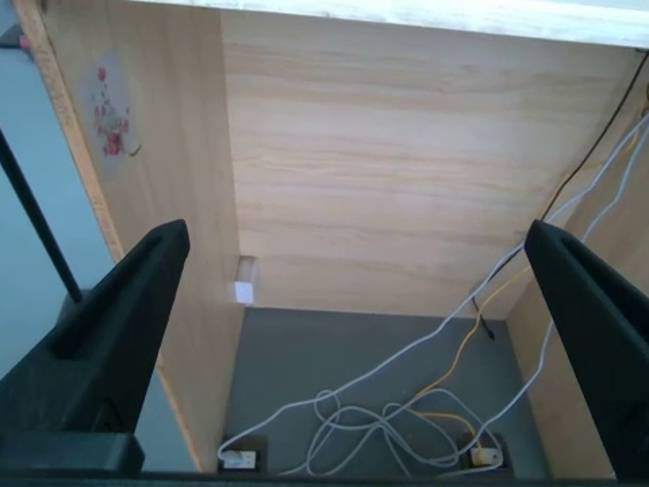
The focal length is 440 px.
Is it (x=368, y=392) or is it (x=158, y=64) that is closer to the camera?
(x=158, y=64)

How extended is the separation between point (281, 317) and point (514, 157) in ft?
2.15

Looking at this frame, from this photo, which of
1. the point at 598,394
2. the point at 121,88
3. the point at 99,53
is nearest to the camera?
the point at 598,394

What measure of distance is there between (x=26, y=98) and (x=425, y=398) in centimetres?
144.9

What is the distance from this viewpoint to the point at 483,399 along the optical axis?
3.524ft

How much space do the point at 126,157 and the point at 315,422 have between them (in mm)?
803

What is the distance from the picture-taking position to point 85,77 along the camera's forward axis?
293 millimetres

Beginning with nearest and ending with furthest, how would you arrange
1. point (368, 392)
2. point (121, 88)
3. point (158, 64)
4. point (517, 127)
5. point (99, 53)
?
point (99, 53)
point (121, 88)
point (158, 64)
point (517, 127)
point (368, 392)

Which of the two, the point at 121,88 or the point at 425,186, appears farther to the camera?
the point at 425,186

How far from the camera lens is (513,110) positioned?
799 millimetres

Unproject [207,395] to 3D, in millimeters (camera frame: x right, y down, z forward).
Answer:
(-198, 260, 776)

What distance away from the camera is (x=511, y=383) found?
3.632 ft

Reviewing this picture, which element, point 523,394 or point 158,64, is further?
point 523,394

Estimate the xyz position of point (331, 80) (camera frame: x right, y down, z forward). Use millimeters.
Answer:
(13, -267, 761)

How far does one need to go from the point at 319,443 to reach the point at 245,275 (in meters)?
0.40

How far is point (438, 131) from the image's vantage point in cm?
82.9

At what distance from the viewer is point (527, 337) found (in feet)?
3.64

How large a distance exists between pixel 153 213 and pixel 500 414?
3.073ft

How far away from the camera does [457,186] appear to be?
91.5cm

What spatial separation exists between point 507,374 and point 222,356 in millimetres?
698

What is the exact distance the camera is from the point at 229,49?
2.378 ft

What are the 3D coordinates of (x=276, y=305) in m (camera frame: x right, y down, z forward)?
(-0.123, 0.161, 1.178)

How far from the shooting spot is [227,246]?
0.87 metres
